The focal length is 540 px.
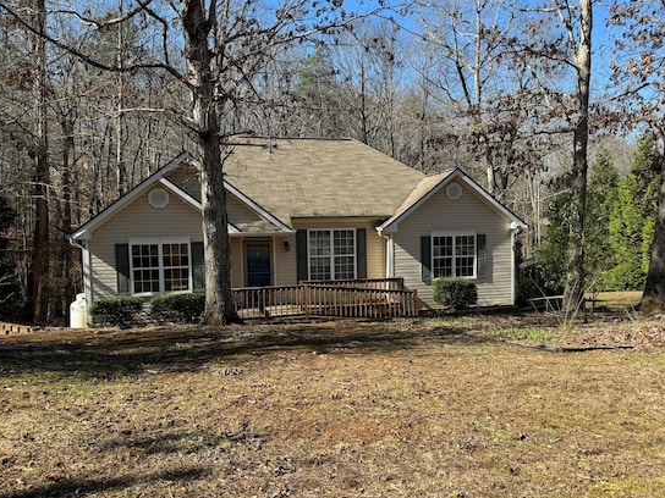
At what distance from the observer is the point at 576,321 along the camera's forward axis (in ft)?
41.4

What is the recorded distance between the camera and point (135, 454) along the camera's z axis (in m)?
4.44

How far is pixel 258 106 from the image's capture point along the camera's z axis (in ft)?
40.0

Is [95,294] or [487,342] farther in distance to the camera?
[95,294]

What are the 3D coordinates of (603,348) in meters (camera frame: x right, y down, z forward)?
(4.49, 1.65, 8.83)

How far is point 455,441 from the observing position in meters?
4.72

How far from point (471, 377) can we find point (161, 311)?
35.4 feet

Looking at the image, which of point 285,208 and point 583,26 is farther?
point 285,208

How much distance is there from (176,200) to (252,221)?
89.5 inches

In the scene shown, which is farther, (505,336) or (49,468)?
(505,336)

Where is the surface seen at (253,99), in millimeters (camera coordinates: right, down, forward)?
(-1615, -3079, 11276)

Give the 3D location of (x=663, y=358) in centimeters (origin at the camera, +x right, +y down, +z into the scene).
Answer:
(500, 166, 802)

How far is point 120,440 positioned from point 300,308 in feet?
36.1

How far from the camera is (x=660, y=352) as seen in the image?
8439 mm

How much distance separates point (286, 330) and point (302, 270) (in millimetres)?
6175

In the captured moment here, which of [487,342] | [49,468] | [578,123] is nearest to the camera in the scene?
[49,468]

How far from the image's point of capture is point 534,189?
136ft

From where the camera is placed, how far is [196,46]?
11039 mm

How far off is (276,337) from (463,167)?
84.9ft

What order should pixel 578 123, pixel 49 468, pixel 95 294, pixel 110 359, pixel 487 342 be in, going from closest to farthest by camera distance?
1. pixel 49 468
2. pixel 110 359
3. pixel 487 342
4. pixel 578 123
5. pixel 95 294

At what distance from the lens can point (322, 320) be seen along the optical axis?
15.0 metres

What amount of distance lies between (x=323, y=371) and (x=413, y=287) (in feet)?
34.8

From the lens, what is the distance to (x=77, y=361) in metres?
7.82
